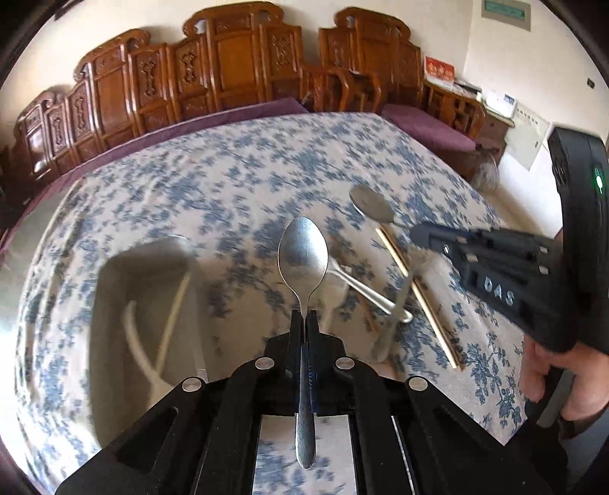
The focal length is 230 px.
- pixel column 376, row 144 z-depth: 46.7 centimeters
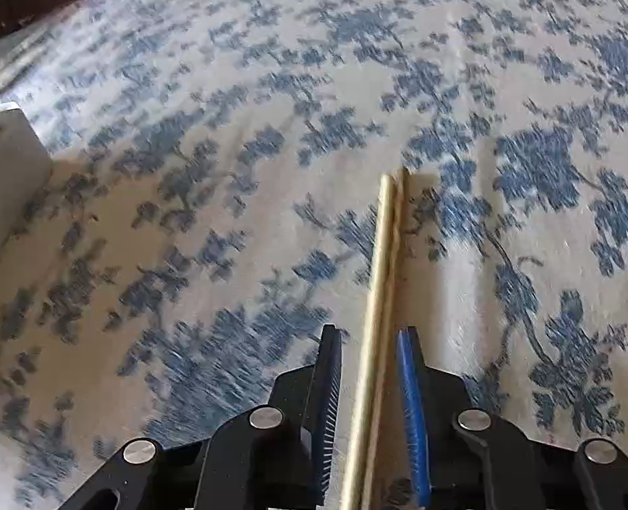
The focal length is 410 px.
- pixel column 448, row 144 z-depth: 20.5 centimeters
